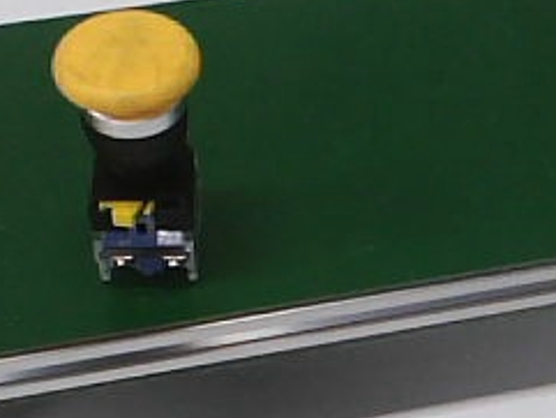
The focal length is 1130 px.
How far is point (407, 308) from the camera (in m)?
0.34
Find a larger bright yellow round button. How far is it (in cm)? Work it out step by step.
Location: (125, 63)
Opposite edges: (51, 64), (199, 64)
Span in pixels = 199 - 51 = 148 px
Actual span ~ 3.8 cm
Distance from the camera = focal length * actual span / span in pixels = 1130 * 3.8 / 148 = 29.0 cm
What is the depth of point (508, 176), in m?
0.37
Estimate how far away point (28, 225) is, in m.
0.35
